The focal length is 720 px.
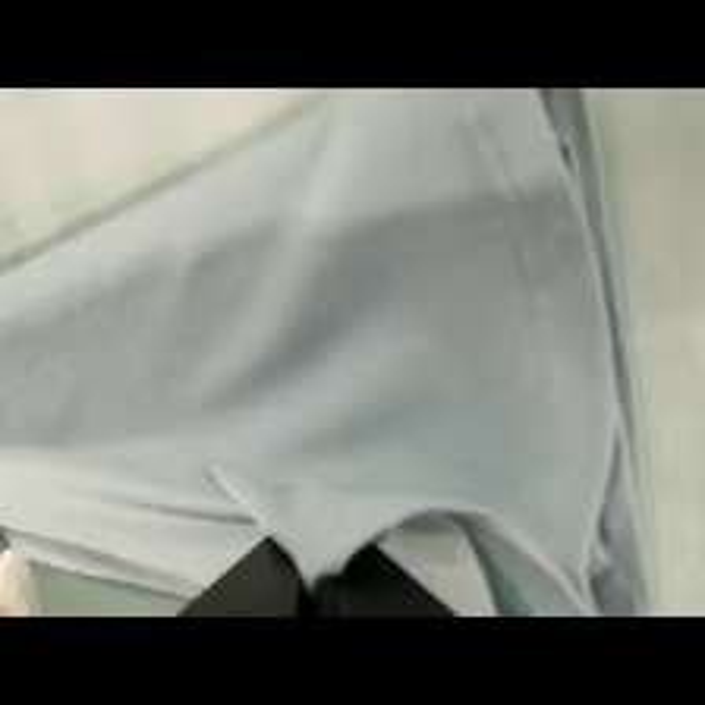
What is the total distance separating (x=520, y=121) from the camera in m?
0.186

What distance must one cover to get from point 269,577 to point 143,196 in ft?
0.640

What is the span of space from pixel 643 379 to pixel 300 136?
0.127m

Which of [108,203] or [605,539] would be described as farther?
[108,203]

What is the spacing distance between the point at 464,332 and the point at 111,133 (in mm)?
176

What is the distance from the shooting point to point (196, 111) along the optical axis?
0.858 feet

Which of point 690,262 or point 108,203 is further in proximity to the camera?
point 108,203

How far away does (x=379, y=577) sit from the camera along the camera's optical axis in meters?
0.148

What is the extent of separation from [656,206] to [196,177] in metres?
0.161

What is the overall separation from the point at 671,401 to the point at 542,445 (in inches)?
1.56

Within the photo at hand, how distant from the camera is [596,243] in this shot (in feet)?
0.603

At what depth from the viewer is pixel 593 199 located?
18.0cm

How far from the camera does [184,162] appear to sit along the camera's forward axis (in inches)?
10.72

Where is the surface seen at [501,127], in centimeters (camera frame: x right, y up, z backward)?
(5.2, 7.0, -19.0)

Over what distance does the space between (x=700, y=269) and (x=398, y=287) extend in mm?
84

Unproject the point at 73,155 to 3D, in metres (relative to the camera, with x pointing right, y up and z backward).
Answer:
(-0.102, 0.104, -0.318)

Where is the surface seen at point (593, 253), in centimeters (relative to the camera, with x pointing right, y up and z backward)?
(7.4, 3.6, -18.6)

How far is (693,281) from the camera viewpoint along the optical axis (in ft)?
0.553

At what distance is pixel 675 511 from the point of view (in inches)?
7.47

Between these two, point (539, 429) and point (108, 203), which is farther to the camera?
point (108, 203)

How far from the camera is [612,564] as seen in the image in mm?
206
